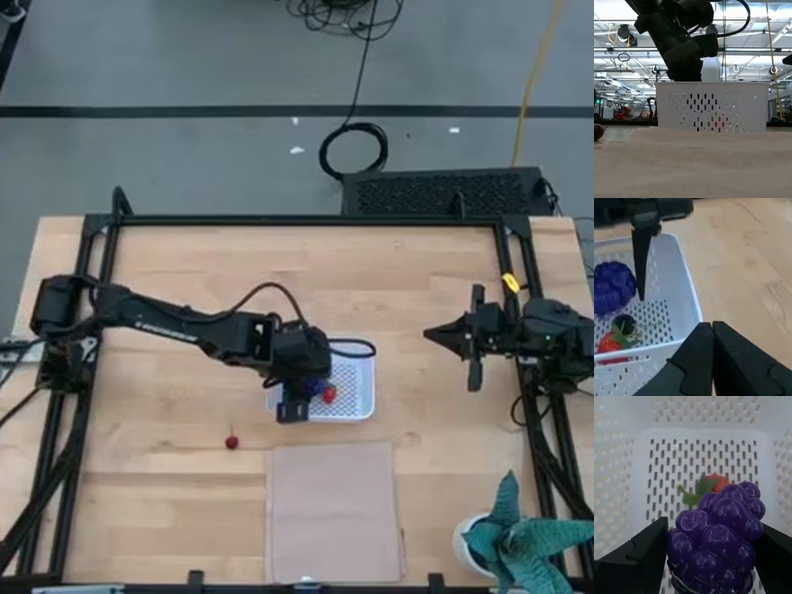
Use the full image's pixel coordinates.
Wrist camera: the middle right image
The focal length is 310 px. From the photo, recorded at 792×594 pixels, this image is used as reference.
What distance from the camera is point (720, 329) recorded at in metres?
0.097

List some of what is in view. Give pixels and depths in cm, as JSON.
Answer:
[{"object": "dark berry", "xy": [623, 327], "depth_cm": 34.1}, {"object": "red strawberry", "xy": [611, 342], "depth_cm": 33.3}]

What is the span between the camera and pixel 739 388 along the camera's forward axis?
7.0 cm

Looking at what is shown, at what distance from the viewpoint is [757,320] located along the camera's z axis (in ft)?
1.261

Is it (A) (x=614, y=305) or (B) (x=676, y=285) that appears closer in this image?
(A) (x=614, y=305)

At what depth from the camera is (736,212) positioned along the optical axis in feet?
2.238

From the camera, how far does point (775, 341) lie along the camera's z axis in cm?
35.4

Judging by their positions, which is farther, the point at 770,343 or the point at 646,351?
the point at 770,343

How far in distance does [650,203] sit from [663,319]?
150 millimetres

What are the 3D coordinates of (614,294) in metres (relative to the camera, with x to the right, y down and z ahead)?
(-0.082, -0.003, 0.319)

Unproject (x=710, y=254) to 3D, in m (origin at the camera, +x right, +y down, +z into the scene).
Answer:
(0.030, -0.074, 0.533)

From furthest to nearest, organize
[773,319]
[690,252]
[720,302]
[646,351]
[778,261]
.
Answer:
[690,252], [778,261], [720,302], [773,319], [646,351]

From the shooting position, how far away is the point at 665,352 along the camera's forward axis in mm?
246

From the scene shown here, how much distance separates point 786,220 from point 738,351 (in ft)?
1.956

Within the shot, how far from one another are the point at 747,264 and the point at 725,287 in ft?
0.240

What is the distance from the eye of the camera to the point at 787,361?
32.8cm

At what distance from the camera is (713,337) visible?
3.52 inches
